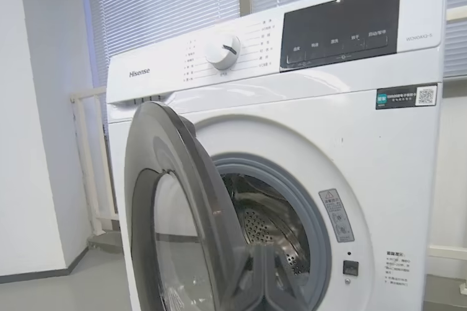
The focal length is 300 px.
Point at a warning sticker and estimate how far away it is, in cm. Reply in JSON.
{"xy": [330, 197], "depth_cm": 43.1}
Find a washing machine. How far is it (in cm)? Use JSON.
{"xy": [272, 109], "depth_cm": 44.0}
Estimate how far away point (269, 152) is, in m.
0.46
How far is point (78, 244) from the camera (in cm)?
172.0
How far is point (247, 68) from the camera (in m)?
0.45
